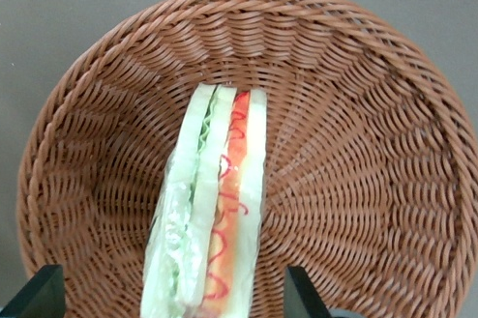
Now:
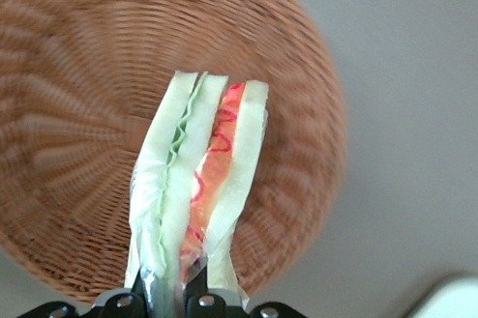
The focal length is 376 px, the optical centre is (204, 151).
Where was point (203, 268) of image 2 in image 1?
moved
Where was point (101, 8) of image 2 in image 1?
[259, 66]
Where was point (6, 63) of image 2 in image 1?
[136, 78]
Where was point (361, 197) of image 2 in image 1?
out of view
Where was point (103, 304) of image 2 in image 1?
on the gripper
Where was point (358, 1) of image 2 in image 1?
out of view
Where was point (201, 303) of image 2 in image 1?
on the gripper
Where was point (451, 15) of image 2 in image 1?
out of view
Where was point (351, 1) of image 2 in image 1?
out of view
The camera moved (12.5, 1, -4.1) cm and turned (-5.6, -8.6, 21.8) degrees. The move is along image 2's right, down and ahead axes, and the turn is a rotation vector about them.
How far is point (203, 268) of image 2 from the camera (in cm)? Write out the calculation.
Match in image 1: it moved, so can't triangulate
Depth by eye: about 13.6 cm
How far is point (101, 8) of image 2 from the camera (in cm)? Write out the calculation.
Match in image 1: (259, 66)
Lens distortion: small
Without the rotation = (259, 66) rotated by (5.6, 8.6, -21.8) degrees = (274, -2)
Shift in x = 274 - 101 = 173 px
Pixels from centre = 274 - 204 = 70 px
Depth = (focal length * move right - pixels from centre * move ahead) / shift = (376 * 12.5 - 70 * (-4.1)) / 173 = (4700 - (-287)) / 173 = 4987 / 173 = 28.8 cm
